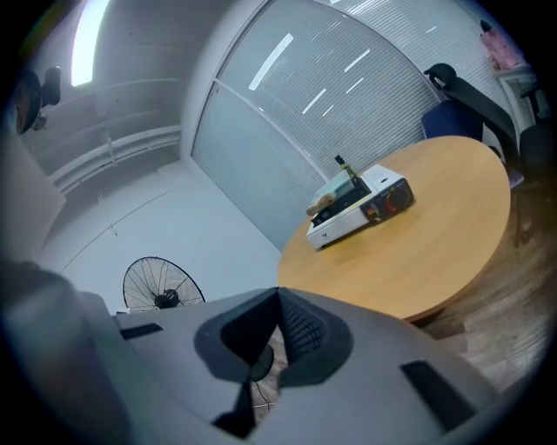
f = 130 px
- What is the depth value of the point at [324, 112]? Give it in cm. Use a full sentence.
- The camera sees the point at [324, 112] at a depth of 74.1 centimetres.
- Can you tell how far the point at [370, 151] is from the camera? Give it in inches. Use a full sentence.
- Relative to the camera, the point at [370, 151] sits at a depth of 29.3 inches.
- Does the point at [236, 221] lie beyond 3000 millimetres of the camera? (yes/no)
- No
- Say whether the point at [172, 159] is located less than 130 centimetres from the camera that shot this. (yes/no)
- No
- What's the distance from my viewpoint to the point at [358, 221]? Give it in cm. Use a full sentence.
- From the lens, the point at [358, 221] is about 32.2 centimetres away.
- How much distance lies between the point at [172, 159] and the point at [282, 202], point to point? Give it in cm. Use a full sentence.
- The point at [172, 159] and the point at [282, 202] sit about 204.5 centimetres from each other.
